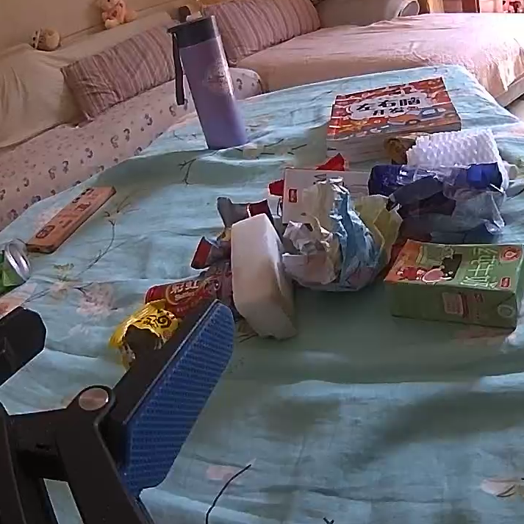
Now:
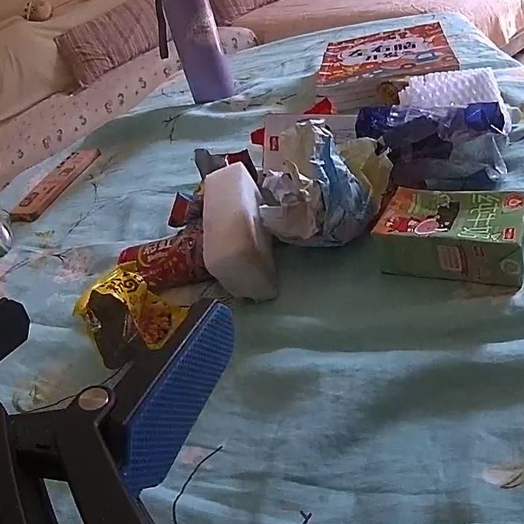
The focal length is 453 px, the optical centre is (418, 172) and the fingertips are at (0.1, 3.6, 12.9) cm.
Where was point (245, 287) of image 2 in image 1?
[269, 326]
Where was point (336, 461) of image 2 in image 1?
[354, 476]
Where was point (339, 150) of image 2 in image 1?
[355, 205]
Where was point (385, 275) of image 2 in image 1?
[395, 317]
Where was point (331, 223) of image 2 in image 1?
[348, 271]
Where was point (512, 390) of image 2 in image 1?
[506, 416]
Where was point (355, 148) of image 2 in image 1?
[368, 203]
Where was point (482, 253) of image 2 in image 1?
[481, 299]
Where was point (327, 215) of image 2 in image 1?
[344, 264]
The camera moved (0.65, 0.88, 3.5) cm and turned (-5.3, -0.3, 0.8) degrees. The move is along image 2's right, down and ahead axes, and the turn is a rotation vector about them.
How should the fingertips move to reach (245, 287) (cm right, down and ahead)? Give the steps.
In image 1: (269, 326)
Lens distortion: large, but it has little effect on this depth
With the camera's turn undone = (269, 326) rotated by (5.3, 0.3, -0.8) degrees = (277, 282)
Disparity in x = 277 − 245 = 32 px
Pixels from centre = 277 − 418 = -141 px
Depth = (focal length × move right − pixels from centre × move ahead) ÷ disparity = (453 × 0.65 − (-141) × 3.5) ÷ 32 = (294.45 − (-493.5)) ÷ 32 = 787.95 ÷ 32 = 24.6 cm
Right of the camera ≈ -10.2 cm
Down from the camera ≈ 6.8 cm
Offset = (right, down, depth) − fingertips = (-10.2, 6.8, 24.6) − (0.1, 3.6, 12.9) = (-10.3, 3.2, 11.7) cm
Between the fingers? no
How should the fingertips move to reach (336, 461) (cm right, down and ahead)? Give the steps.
In image 1: (354, 476)
Lens distortion: too large to triangulate
Estimated depth ≈ 16.0 cm
Right of the camera ≈ -3.5 cm
Down from the camera ≈ 12.2 cm
Offset = (right, down, depth) − fingertips = (-3.5, 12.2, 16.0) − (0.1, 3.6, 12.9) = (-3.6, 8.6, 3.1) cm
Between the fingers? no
